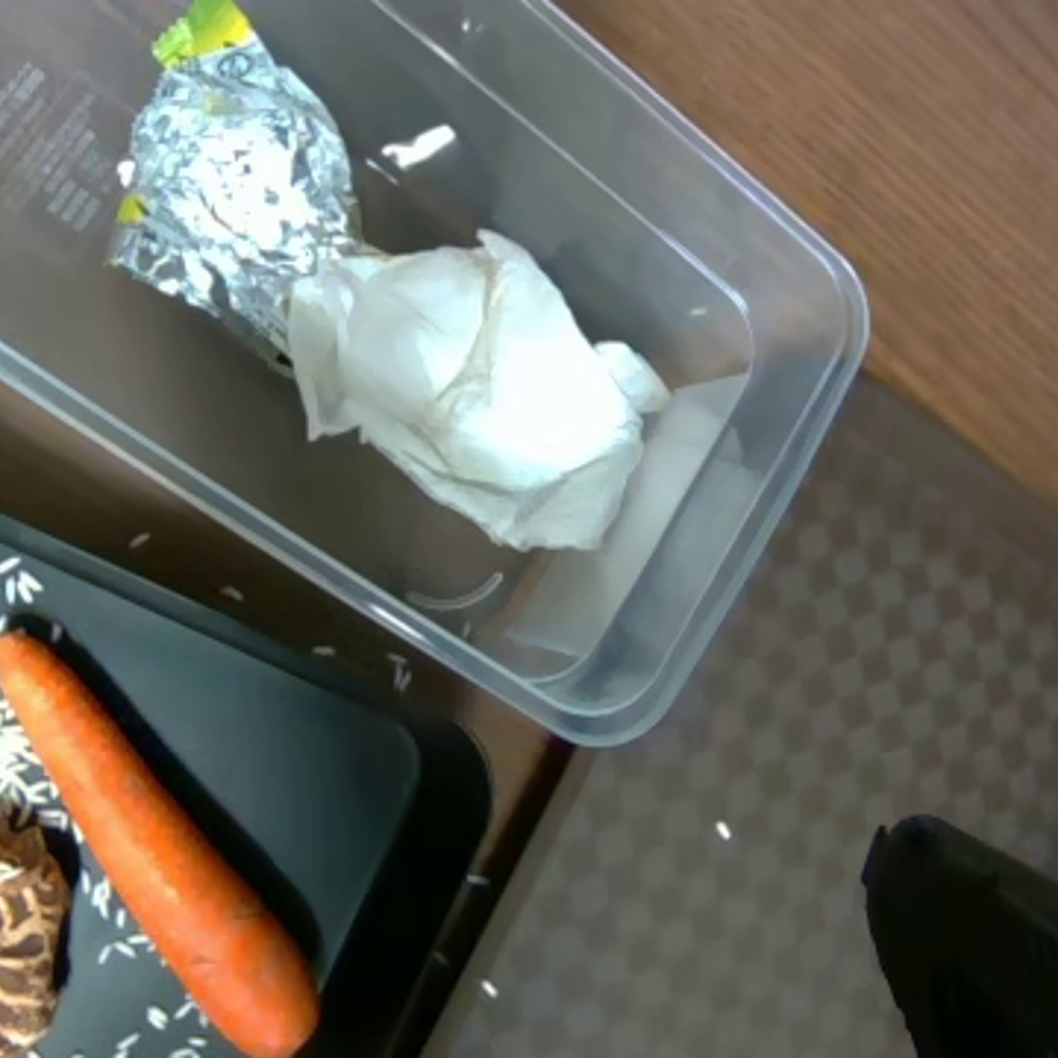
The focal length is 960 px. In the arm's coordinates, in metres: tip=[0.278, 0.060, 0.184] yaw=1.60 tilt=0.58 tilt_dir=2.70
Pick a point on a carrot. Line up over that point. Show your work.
Carrot: pixel (227, 950)
Going straight down, the gripper lands at: (236, 675)
Error right in the picture ≈ -0.003 m
Error up in the picture ≈ -0.070 m
Picture right, in the arm's axes = (cos(yaw), sin(yaw)) = (cos(1.60), sin(1.60)) = (-0.029, 1.000)
Picture up, in the arm's axes = (-sin(yaw), cos(yaw)) = (-1.000, -0.029)
Move = error right · picture right + error up · picture up = -0.003 · (-0.029, 1.000) + (-0.070) · (-1.000, -0.029) = (0.070, -0.001) m
New position = tip + move = (0.278, 0.060) + (0.070, -0.001) = (0.348, 0.059) m
Distance to move = √(0.070² + (-0.001)²) = 0.070 m
Lined up before moving (within 0.02 m)? 0.070 ≥ 0.02, so no
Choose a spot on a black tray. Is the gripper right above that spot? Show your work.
Black tray: pixel (307, 753)
Going straight down, the gripper lands at: (236, 675)
Error right in the picture ≈ 0.021 m
Error up in the picture ≈ -0.024 m
Picture right, in the arm's axes = (cos(yaw), sin(yaw)) = (cos(1.60), sin(1.60)) = (-0.029, 1.000)
Picture up, in the arm's axes = (-sin(yaw), cos(yaw)) = (-1.000, -0.029)
Move = error right · picture right + error up · picture up = 0.021 · (-0.029, 1.000) + (-0.024) · (-1.000, -0.029) = (0.023, 0.022) m
New position = tip + move = (0.278, 0.060) + (0.023, 0.022) = (0.301, 0.082) m
Distance to move = √(0.023² + 0.022²) = 0.032 m
Lined up (within 0.02 m)? 0.032 ≥ 0.02, so no
